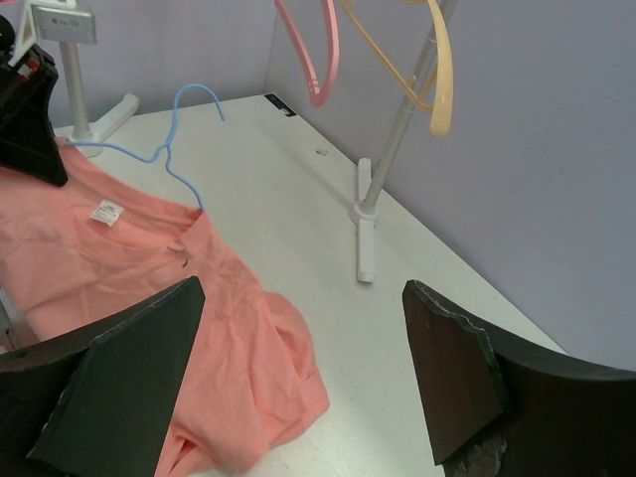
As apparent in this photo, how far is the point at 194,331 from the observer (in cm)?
14.5

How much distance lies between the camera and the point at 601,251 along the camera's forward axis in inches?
24.91

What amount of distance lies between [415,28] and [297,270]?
0.502 m

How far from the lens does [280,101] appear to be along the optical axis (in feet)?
3.472

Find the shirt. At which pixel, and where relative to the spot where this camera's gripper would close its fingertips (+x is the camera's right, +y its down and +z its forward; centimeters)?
[120,269], offset (-21.4, 1.2, 28.2)

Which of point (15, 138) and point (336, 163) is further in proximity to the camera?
point (336, 163)

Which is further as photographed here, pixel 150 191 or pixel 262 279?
pixel 150 191

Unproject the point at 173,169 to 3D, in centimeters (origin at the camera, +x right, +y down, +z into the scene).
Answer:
(-28.8, -14.9, 77.0)

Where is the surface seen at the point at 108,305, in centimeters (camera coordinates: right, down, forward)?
(-23.7, 6.9, 43.8)

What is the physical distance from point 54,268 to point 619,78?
75.5 cm

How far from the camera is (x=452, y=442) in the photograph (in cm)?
9.9

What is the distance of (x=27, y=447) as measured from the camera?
0.063m

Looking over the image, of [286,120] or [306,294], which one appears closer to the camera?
[306,294]

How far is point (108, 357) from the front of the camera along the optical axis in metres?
0.083

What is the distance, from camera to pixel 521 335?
72.5 centimetres

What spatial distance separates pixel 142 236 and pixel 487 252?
64.3cm

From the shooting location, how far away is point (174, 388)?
123 mm

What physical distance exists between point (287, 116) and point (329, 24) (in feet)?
1.964
